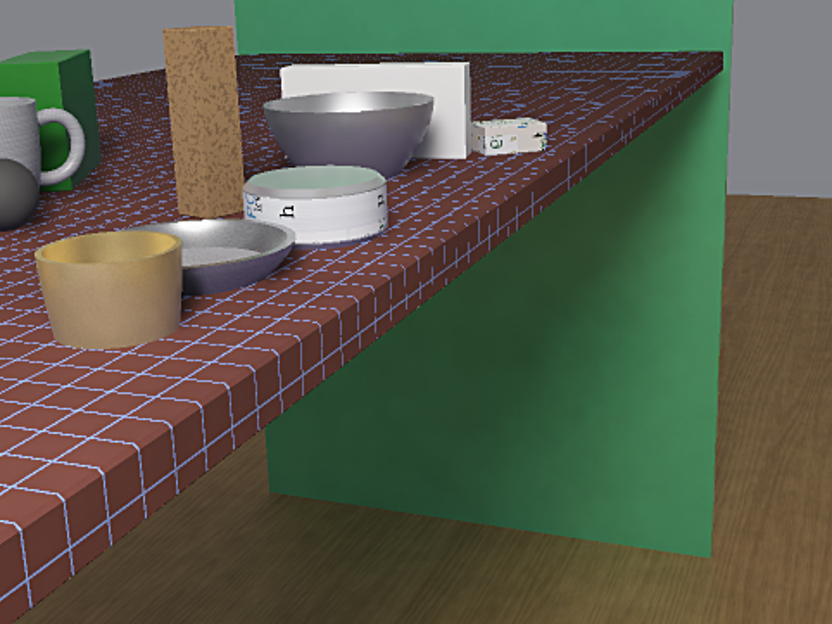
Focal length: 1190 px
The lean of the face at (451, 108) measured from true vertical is 0°.
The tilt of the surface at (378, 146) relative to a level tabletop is 63°.
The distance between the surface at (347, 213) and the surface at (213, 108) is 139 mm.
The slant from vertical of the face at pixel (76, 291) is 5°.
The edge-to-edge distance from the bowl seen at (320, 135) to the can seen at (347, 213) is 94 mm.
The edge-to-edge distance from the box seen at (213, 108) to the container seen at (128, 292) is 198 mm.
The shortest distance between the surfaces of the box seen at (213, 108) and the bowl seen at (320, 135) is 72 mm.
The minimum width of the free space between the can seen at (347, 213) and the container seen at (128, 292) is 121 mm.
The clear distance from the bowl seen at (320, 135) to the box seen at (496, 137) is 64 mm.
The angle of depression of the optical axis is 17°.
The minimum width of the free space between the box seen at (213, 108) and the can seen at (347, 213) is 46 mm.
